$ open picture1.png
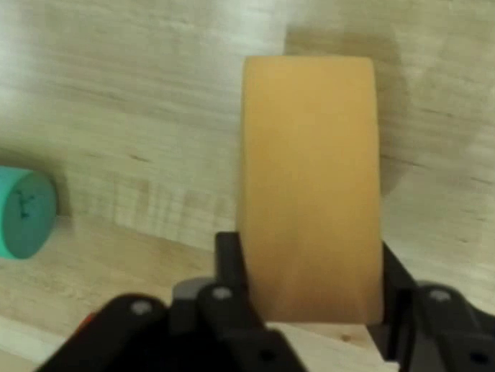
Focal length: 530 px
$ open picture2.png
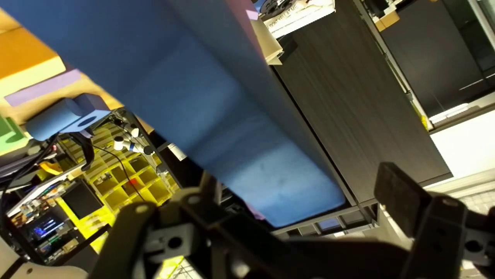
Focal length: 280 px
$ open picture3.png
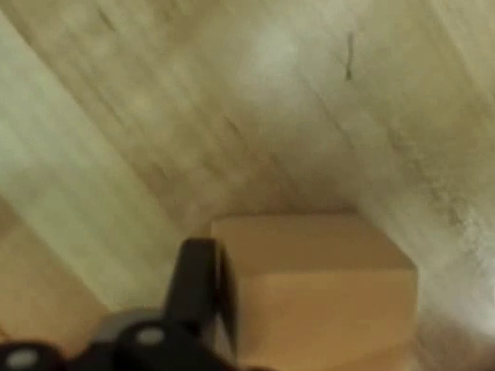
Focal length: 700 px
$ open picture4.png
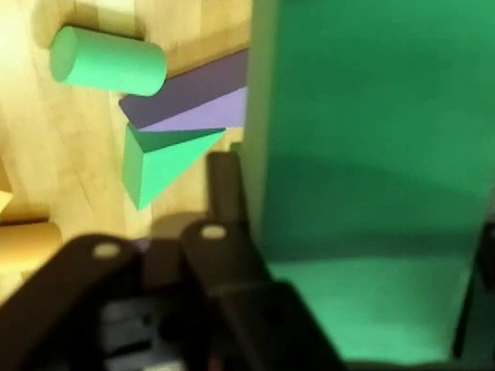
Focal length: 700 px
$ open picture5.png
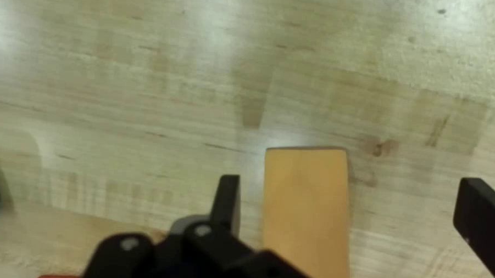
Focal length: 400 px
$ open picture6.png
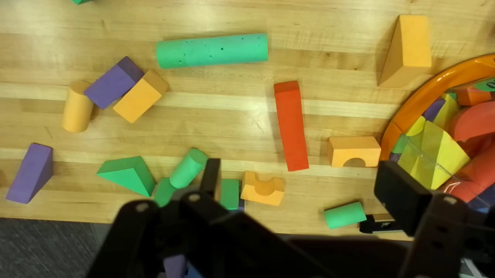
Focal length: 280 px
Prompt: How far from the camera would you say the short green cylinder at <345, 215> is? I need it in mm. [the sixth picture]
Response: Roughly 573 millimeters

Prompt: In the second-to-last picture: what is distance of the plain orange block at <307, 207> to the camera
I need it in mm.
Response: Roughly 162 millimeters

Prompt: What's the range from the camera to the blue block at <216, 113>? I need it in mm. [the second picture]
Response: Roughly 91 millimeters

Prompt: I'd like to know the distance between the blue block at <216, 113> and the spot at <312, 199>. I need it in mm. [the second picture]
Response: Roughly 52 millimeters

